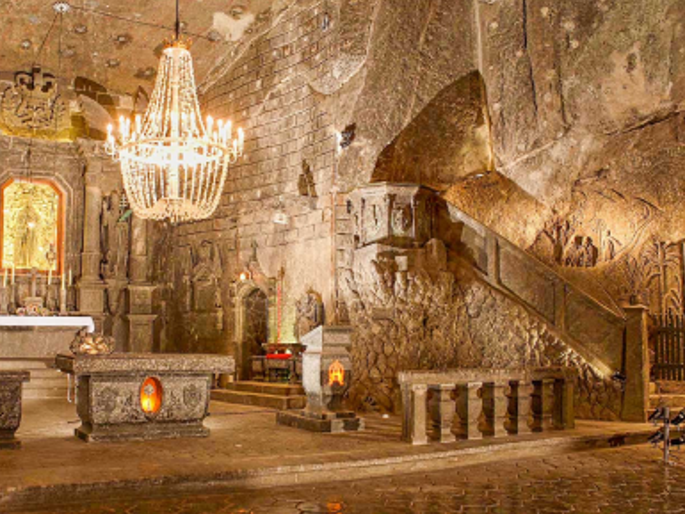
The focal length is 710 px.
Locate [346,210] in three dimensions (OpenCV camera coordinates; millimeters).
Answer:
(49, -801, 12403)

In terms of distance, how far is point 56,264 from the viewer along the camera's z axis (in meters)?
14.5

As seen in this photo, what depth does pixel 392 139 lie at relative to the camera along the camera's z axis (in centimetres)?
1220

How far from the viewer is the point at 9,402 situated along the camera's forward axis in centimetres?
642

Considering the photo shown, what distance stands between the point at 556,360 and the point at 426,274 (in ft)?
7.99

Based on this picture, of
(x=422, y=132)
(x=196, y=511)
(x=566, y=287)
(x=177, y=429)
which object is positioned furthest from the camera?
(x=422, y=132)

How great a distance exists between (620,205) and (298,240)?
5459mm

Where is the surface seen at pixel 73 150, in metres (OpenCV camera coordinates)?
(-5.82, -2.32, 14.98)

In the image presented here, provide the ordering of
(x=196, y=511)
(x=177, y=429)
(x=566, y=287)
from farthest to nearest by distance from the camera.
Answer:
(x=566, y=287) → (x=177, y=429) → (x=196, y=511)

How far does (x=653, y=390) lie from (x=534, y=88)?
17.9 feet

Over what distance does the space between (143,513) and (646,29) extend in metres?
10.3

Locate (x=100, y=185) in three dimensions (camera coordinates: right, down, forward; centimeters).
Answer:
(-528, -156, 1511)

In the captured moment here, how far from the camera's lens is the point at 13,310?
13.3 meters

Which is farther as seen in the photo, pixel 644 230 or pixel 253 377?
pixel 253 377

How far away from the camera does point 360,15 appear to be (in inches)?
499

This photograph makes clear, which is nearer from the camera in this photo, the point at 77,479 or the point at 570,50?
the point at 77,479

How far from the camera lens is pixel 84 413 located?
688cm

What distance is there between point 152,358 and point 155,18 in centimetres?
916

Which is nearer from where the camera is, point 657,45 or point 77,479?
point 77,479

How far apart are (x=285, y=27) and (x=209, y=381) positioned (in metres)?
8.71

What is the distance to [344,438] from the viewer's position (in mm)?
7426

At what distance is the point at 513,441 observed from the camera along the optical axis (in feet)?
23.7

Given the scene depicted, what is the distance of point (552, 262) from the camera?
12.4 metres
